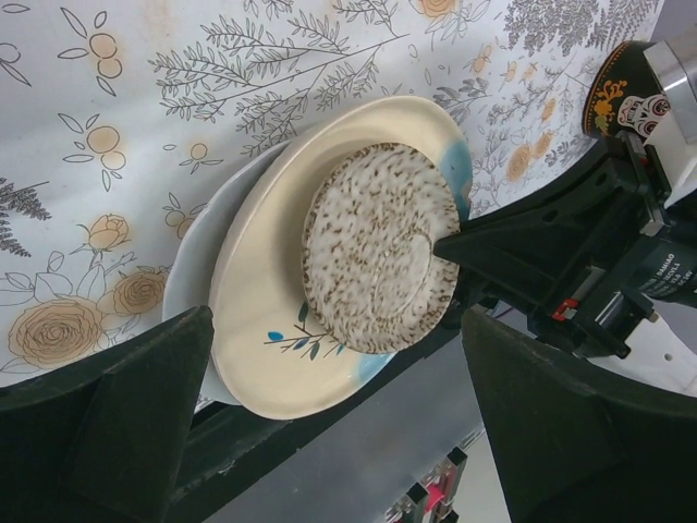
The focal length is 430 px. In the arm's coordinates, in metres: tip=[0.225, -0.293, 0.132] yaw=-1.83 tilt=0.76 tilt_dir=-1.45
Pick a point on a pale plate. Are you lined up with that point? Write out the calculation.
Pale plate: at (277, 360)
Spot straight below the gripper: (244, 244)
Error right in the image ≈ 0.012 m
Error up in the image ≈ -0.087 m
Image right, in the arm's axes = (cos(yaw), sin(yaw)) = (cos(-1.83), sin(-1.83)) = (-0.256, -0.967)
Image up, in the arm's axes = (-sin(yaw), cos(yaw)) = (0.967, -0.256)
Move = error right · image right + error up · image up = 0.012 · (-0.256, -0.967) + (-0.087) · (0.967, -0.256) = (-0.087, 0.011) m
Goal = tip + move = (0.225, -0.293) + (-0.087, 0.011) = (0.138, -0.282) m
Length of the move = √((-0.087)² + 0.011²) = 0.088 m
Lined up (within 0.02 m)? 0.088 ≥ 0.02, so no
